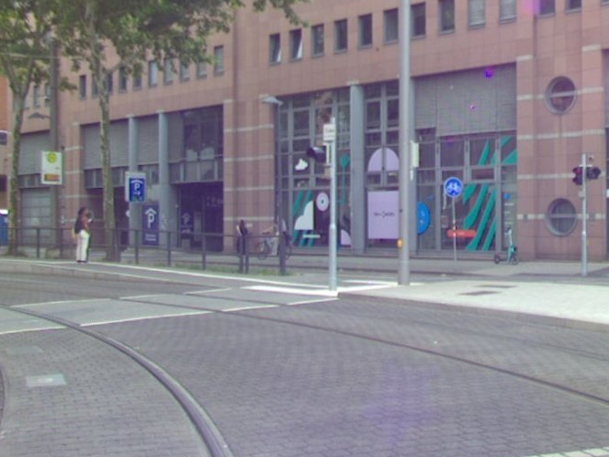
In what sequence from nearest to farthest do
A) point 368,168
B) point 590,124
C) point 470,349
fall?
point 470,349 → point 590,124 → point 368,168

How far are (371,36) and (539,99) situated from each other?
328 inches

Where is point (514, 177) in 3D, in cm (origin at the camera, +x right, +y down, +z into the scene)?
(754, -176, 3200)

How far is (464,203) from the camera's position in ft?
109

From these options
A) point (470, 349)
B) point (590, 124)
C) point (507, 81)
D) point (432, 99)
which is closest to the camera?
point (470, 349)

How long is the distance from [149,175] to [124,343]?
37626 mm

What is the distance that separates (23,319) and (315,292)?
613cm

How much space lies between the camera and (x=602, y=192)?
1127 inches

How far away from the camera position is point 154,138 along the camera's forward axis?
47825 millimetres

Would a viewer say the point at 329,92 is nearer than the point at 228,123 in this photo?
Yes

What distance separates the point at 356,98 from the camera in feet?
121

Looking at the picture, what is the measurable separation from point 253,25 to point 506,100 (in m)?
14.7

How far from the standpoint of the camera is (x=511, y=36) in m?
31.0

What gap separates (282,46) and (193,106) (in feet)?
22.3

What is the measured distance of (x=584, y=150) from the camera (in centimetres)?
2895

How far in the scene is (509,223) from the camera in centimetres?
3175

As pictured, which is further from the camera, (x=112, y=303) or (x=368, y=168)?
(x=368, y=168)

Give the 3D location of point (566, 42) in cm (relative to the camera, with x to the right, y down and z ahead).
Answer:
(879, -606, 2966)

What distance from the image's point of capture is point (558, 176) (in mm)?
30016

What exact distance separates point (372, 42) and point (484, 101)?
6.02 m

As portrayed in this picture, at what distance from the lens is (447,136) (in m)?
33.6

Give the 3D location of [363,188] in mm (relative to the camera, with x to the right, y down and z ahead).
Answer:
(2420, -1597, 36935)

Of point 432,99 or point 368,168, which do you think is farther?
point 368,168
